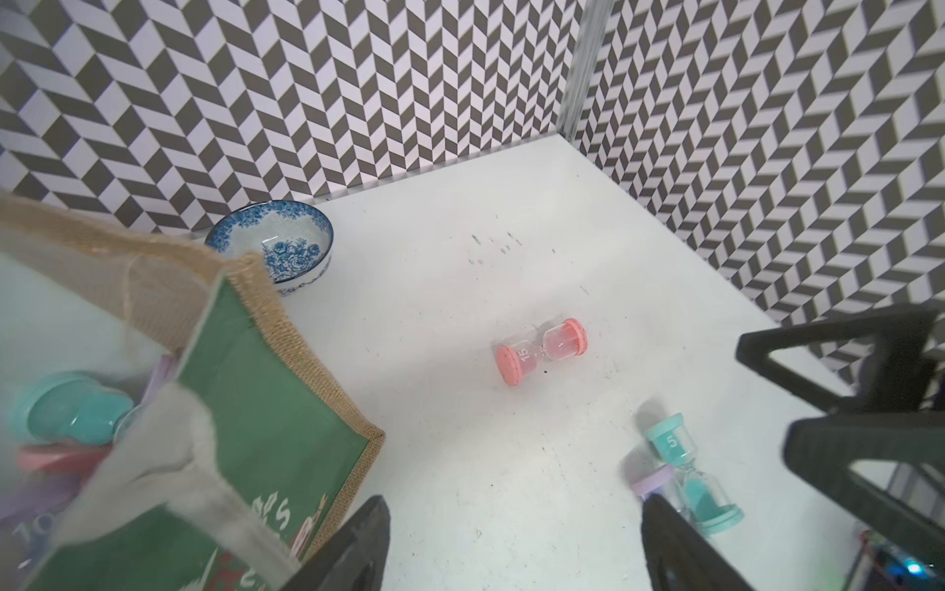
Operator: Sweeping the pink cap seen at (x=510, y=366) away from the lilac cap seen at (x=661, y=476) means moving it which way in the image, right or left?
Robot: Left.
Operator: In which direction, leftward or rightward from the camera, would a sideways sweep of the pink cap seen at (x=510, y=366) bring it into contact with the lilac cap seen at (x=661, y=476)?
Robot: Rightward.
